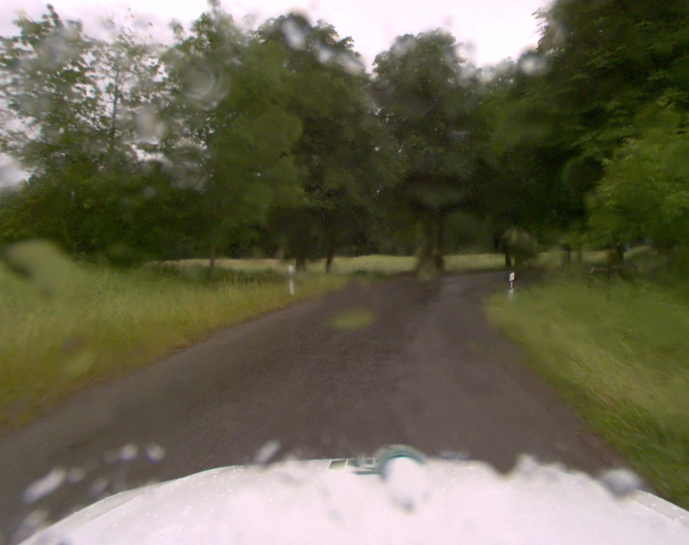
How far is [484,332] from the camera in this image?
1122 cm

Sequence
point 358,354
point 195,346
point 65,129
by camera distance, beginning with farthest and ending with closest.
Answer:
point 65,129 → point 195,346 → point 358,354

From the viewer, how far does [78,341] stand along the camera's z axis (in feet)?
24.5

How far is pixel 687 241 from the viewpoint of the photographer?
33.6 feet

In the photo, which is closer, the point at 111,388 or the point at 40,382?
the point at 40,382

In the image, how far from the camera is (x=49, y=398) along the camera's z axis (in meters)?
6.07

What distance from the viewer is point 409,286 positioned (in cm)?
2241

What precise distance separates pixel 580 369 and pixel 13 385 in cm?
599

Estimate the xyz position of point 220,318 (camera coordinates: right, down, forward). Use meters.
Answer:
(-2.62, 0.96, 11.81)

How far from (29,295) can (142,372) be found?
10.4 feet

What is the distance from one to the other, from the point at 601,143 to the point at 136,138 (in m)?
14.0

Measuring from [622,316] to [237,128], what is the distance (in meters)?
11.7

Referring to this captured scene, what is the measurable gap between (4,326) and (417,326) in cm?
744

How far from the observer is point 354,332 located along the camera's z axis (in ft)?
34.4

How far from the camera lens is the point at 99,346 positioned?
7.81 m

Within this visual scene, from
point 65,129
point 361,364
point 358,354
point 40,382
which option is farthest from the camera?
point 65,129

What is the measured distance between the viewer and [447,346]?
363 inches

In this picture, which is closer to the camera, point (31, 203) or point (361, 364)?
point (361, 364)

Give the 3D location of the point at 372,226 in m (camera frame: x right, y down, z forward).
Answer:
(1.50, -2.32, 27.78)

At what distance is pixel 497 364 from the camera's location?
797 centimetres

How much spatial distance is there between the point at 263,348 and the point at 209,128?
32.5 feet

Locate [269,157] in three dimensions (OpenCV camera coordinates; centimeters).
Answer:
(-251, -383, 1827)

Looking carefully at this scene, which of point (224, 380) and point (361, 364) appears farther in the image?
point (361, 364)
